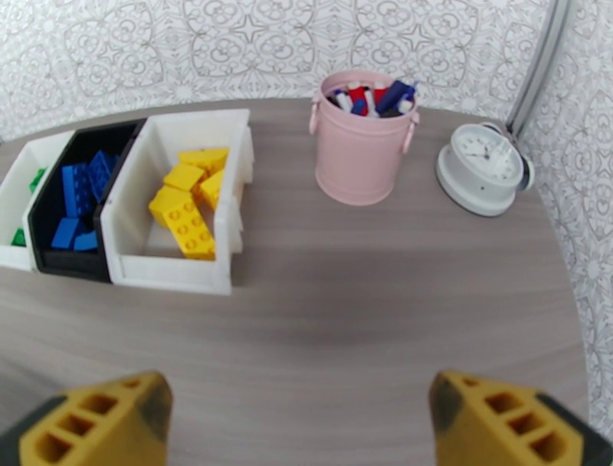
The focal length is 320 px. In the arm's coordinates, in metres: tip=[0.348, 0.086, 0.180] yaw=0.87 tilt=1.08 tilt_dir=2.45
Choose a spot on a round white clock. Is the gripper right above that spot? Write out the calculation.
Round white clock: at (482, 170)
Going straight down, the gripper lands at: (312, 416)
Error right in the picture ≈ 0.197 m
Error up in the picture ≈ 0.225 m
Picture right, in the arm's axes = (cos(yaw), sin(yaw)) = (cos(0.87), sin(0.87)) = (0.645, 0.764)
Picture up, in the arm's axes = (-sin(yaw), cos(yaw)) = (-0.764, 0.645)
Move = error right × picture right + error up × picture up = 0.197 × (0.645, 0.764) + 0.225 × (-0.764, 0.645) = (-0.045, 0.296) m
New position = tip + move = (0.348, 0.086) + (-0.045, 0.296) = (0.303, 0.382) m
Length of the move = √((-0.045)² + 0.296²) = 0.299 m
Lined up (within 0.02 m)? 0.299 ≥ 0.02, so no
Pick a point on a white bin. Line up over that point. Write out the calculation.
White bin: at (139, 269)
Going straight down, the gripper lands at: (312, 416)
Error right in the picture ≈ -0.149 m
Error up in the picture ≈ 0.112 m
Picture right, in the arm's axes = (cos(yaw), sin(yaw)) = (cos(0.87), sin(0.87)) = (0.645, 0.764)
Picture up, in the arm's axes = (-sin(yaw), cos(yaw)) = (-0.764, 0.645)
Move = error right × picture right + error up × picture up = -0.149 × (0.645, 0.764) + 0.112 × (-0.764, 0.645) = (-0.182, -0.042) m
New position = tip + move = (0.348, 0.086) + (-0.182, -0.042) = (0.166, 0.044) m
Length of the move = √((-0.182)² + (-0.042)²) = 0.187 m
Lined up before the move (within 0.02 m)? 0.187 ≥ 0.02, so no
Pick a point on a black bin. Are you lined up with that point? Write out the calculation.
Black bin: at (116, 138)
Going straight down, the gripper lands at: (312, 416)
Error right in the picture ≈ -0.228 m
Error up in the picture ≈ 0.271 m
Picture right, in the arm's axes = (cos(yaw), sin(yaw)) = (cos(0.87), sin(0.87)) = (0.645, 0.764)
Picture up, in the arm's axes = (-sin(yaw), cos(yaw)) = (-0.764, 0.645)
Move = error right × picture right + error up × picture up = -0.228 × (0.645, 0.764) + 0.271 × (-0.764, 0.645) = (-0.354, 0.001) m
New position = tip + move = (0.348, 0.086) + (-0.354, 0.001) = (-0.006, 0.087) m
Length of the move = √((-0.354)² + 0.001²) = 0.354 m
Lined up (within 0.02 m)? 0.354 ≥ 0.02, so no
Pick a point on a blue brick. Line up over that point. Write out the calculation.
Blue brick: at (77, 190)
Going straight down, the gripper lands at: (312, 416)
Error right in the picture ≈ -0.272 m
Error up in the picture ≈ 0.210 m
Picture right, in the arm's axes = (cos(yaw), sin(yaw)) = (cos(0.87), sin(0.87)) = (0.645, 0.764)
Picture up, in the arm's axes = (-sin(yaw), cos(yaw)) = (-0.764, 0.645)
Move = error right × picture right + error up × picture up = -0.272 × (0.645, 0.764) + 0.210 × (-0.764, 0.645) = (-0.336, -0.072) m
New position = tip + move = (0.348, 0.086) + (-0.336, -0.072) = (0.012, 0.014) m
Length of the move = √((-0.336)² + (-0.072)²) = 0.344 m
Lined up before the move (within 0.02 m)? 0.344 ≥ 0.02, so no
